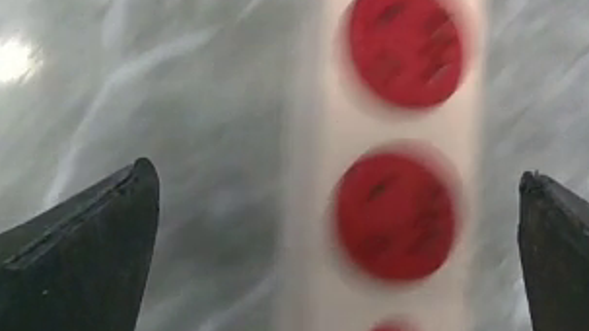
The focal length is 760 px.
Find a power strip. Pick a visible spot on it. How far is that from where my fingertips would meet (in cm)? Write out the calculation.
Where the fingertips would meet: at (336, 187), depth ≈ 14.9 cm
Power strip: at (380, 213), depth ≈ 19.4 cm
Forward = object depth − fingertip depth = 19.4 − 14.9 = 4.5 cm
Right of the fingertips ≈ 0.9 cm
Down from the fingertips ≈ 1.2 cm
Total distance = √(forward² + right² + down²) = √(4.5² + 0.9² + 1.2²) = 4.7 cm
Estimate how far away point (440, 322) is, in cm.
20.1
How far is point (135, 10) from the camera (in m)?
0.204
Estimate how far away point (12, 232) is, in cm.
10.6
